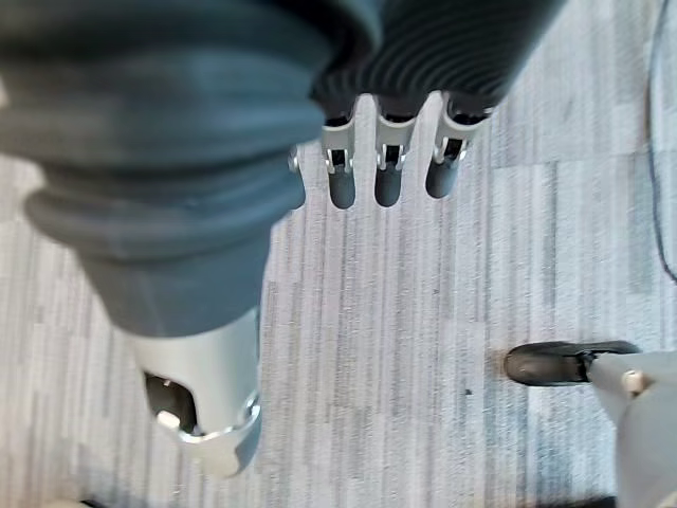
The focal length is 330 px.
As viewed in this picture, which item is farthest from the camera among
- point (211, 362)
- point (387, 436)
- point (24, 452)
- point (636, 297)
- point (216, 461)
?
point (24, 452)

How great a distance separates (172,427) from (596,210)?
661mm

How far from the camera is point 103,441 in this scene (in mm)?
964

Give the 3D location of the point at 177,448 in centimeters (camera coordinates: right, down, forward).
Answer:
(-36.4, 44.3, 83.8)

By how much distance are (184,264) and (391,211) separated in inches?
24.70

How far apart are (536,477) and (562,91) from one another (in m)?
0.630

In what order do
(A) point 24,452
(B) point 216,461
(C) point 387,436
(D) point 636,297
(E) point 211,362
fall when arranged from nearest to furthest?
(E) point 211,362, (B) point 216,461, (D) point 636,297, (C) point 387,436, (A) point 24,452

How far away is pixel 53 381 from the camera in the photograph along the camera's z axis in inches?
42.89

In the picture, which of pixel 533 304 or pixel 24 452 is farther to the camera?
pixel 24 452

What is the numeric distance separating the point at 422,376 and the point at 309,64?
0.637 m

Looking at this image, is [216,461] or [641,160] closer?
[216,461]

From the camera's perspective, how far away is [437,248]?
0.613m

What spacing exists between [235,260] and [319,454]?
0.737m

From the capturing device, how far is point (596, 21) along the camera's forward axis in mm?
532

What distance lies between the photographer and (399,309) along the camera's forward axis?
634 millimetres

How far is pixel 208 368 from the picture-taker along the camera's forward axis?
0.062 metres

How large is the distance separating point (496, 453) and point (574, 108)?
22.89 inches

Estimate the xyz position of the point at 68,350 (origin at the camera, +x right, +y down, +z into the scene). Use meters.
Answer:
(-0.806, 0.256, 1.062)

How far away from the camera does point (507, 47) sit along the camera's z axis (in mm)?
64

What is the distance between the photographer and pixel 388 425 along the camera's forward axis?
2.085 ft

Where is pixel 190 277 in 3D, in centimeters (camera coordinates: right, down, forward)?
(-1.9, 0.1, 4.9)

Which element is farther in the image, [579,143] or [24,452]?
[24,452]

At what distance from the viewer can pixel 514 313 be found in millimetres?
566
